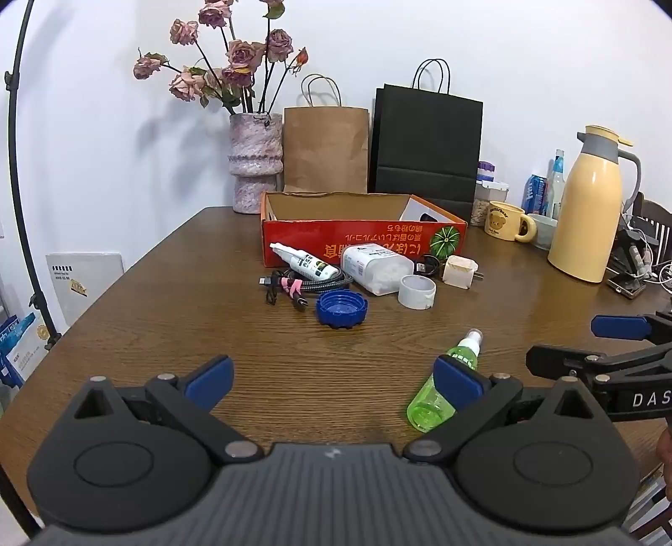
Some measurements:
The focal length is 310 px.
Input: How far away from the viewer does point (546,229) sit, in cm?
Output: About 60.8 cm
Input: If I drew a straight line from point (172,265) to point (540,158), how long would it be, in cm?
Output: About 101.4 cm
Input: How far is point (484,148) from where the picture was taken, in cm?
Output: About 76.3 cm
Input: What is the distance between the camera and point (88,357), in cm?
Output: About 23.7 cm
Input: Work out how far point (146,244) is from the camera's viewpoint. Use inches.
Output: About 33.4 in
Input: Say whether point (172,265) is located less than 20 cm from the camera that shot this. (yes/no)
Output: No
